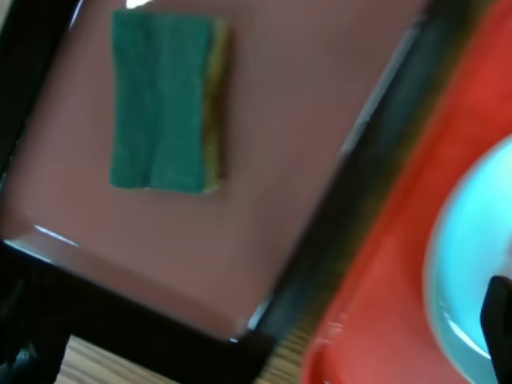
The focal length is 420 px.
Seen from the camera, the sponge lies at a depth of 20.7 cm.
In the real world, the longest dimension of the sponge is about 8.9 cm.
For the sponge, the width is 5.5 cm.
